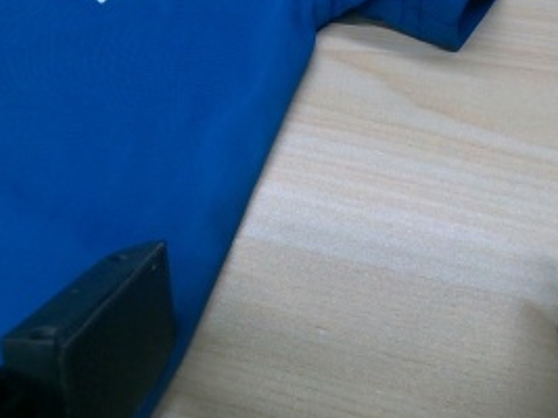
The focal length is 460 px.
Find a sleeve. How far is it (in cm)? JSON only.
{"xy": [435, 9], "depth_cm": 13.6}
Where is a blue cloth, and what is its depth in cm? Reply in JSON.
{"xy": [86, 103], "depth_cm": 14.1}
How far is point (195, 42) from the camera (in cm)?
15.1
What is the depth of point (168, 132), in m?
0.133
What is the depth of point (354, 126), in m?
0.132
